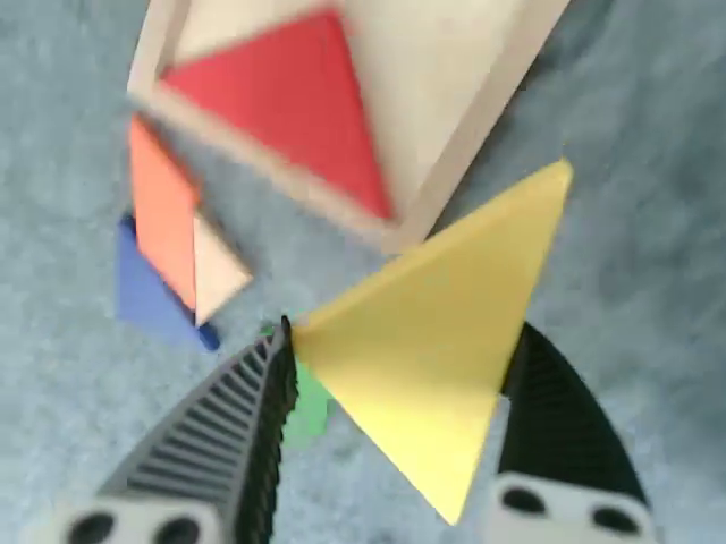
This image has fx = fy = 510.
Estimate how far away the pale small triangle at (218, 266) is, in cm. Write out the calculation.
Physical size: about 2.0 cm
Endpoints: (195, 267), (243, 266)
Size in pixels = sqrt((243 - 195)^2 + (267 - 266)^2) = 48 px
Depth = focal length * physical size / size in pixels = 510 * 2.0 / 48 = 21.2 cm
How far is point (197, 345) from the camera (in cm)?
21.6
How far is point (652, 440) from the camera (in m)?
0.186
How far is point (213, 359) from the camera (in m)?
0.227
